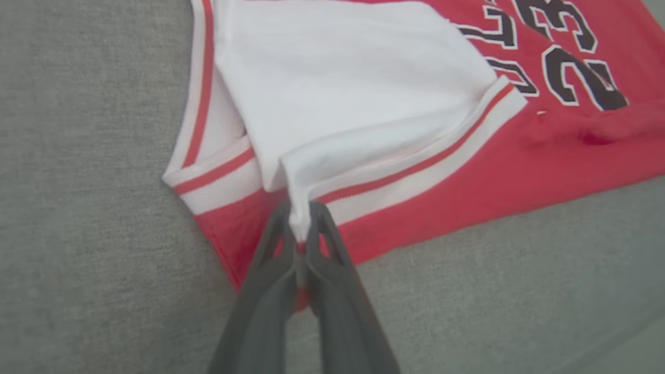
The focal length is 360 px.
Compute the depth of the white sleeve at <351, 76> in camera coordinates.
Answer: 139 millimeters
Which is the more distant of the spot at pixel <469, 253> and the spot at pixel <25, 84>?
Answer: the spot at pixel <469, 253>
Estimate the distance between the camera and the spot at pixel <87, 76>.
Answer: 109 millimeters
